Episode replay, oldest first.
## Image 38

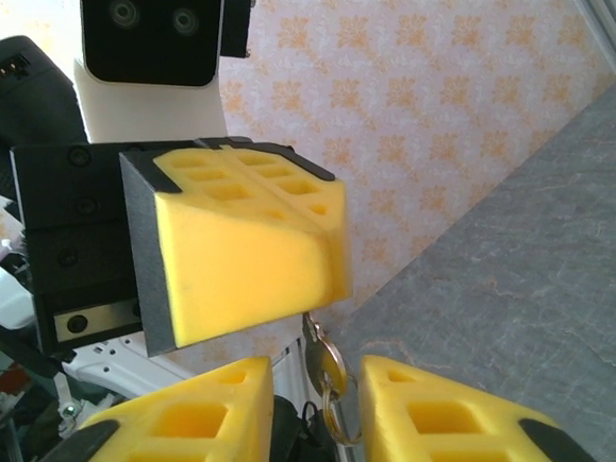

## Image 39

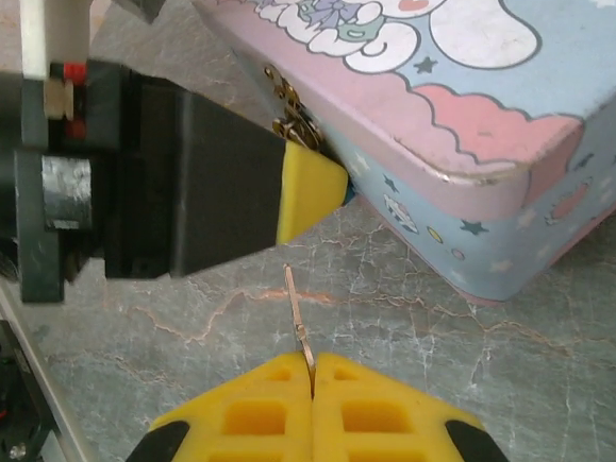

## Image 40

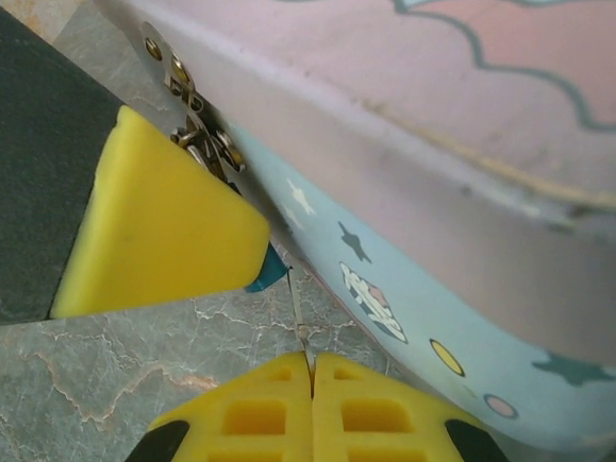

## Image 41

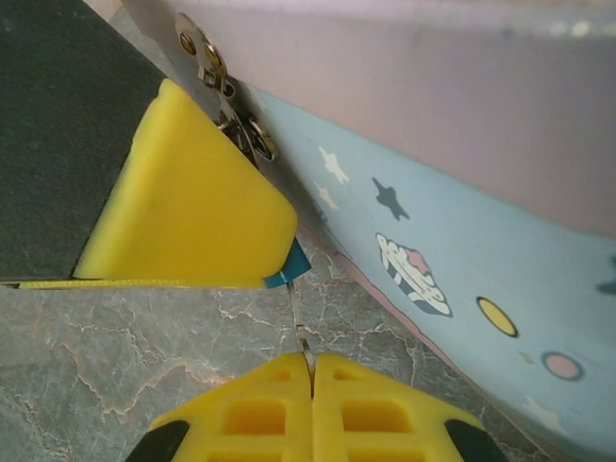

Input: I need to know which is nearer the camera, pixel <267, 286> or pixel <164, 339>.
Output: pixel <267, 286>
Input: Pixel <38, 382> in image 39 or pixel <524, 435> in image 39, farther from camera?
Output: pixel <38, 382> in image 39
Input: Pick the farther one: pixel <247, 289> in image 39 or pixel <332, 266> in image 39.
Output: pixel <247, 289> in image 39
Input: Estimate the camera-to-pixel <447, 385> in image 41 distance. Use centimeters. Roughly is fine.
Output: 13 centimeters
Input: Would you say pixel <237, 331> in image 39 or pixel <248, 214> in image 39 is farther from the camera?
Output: pixel <237, 331> in image 39
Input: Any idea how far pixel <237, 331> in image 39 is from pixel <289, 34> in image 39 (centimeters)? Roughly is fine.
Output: 19 centimeters
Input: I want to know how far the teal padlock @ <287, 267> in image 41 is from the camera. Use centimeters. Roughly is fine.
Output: 9 centimeters
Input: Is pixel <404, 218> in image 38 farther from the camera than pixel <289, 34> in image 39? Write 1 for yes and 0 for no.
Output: 1
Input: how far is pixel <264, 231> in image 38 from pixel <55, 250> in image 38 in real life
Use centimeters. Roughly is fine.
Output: 8 centimeters
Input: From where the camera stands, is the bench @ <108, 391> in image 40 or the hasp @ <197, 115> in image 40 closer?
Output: the hasp
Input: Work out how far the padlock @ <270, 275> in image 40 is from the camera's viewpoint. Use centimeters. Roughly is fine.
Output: 10 centimeters
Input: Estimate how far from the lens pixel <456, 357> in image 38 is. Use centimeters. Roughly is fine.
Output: 51 centimeters
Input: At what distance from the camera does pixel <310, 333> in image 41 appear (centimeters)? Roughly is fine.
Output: 17 centimeters
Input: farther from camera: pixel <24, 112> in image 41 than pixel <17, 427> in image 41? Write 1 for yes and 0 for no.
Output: 0
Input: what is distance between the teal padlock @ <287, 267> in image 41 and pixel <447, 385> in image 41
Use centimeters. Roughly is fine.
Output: 8 centimeters
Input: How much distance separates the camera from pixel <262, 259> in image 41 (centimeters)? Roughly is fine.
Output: 8 centimeters
